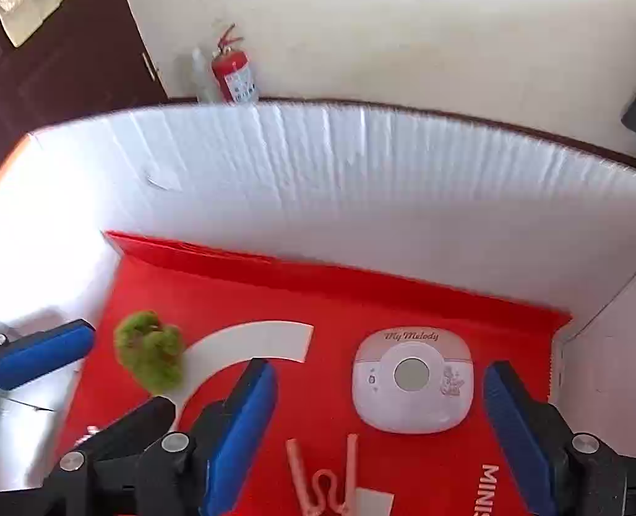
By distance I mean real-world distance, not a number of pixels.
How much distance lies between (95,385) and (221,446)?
17.9 centimetres

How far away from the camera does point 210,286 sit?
0.22 metres

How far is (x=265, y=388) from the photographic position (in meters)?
0.10

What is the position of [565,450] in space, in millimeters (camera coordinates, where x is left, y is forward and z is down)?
(-50, 60, 40)

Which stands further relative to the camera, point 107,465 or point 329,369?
point 329,369

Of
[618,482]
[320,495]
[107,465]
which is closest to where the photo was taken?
[618,482]

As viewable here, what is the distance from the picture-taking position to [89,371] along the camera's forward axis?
0.679 feet

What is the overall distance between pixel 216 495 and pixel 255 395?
0.114 ft

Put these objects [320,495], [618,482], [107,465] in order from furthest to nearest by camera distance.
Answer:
[320,495] → [107,465] → [618,482]

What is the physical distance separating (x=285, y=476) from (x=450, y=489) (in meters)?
0.08

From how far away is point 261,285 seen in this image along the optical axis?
210 millimetres

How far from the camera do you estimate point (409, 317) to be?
188mm

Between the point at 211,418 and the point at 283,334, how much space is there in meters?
0.11

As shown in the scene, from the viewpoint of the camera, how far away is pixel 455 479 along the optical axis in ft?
0.47

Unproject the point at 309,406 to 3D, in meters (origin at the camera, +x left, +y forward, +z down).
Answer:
(0.006, 0.176, 0.072)

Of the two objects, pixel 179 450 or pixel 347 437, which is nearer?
pixel 179 450

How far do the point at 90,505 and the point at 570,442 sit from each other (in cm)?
10.0

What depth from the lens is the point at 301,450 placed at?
0.17 metres

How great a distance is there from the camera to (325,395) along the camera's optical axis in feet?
0.58

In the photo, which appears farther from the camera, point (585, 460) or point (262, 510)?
point (262, 510)

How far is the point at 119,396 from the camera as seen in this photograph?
195 mm

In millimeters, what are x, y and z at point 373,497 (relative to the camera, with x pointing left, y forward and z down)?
(-22, 150, 110)
